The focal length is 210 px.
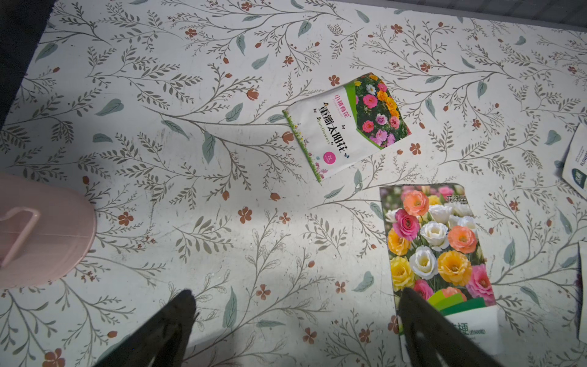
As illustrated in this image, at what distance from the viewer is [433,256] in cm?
24.3

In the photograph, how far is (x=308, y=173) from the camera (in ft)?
0.84

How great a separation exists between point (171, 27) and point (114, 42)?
7.7 cm

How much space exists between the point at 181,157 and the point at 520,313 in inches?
16.85

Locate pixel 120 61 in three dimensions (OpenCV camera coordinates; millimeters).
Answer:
(-229, -151, 272)

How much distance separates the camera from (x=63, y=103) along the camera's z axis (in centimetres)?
25.1

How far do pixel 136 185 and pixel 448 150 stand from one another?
396 millimetres

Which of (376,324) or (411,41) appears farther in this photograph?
(411,41)

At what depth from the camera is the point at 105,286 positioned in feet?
0.68

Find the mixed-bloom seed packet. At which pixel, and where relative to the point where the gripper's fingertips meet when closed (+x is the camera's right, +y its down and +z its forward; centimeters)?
[435,248], offset (16.9, 2.2, 15.1)

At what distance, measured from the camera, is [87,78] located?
0.26m

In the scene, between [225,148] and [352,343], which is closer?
[352,343]

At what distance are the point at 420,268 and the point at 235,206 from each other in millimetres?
223

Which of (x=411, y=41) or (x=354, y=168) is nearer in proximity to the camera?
(x=354, y=168)

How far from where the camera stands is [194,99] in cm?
26.7

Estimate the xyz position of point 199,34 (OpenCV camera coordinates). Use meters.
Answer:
(-0.134, -0.199, 0.294)

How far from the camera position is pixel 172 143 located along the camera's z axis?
0.25m

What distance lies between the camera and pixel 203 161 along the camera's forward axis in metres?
0.25
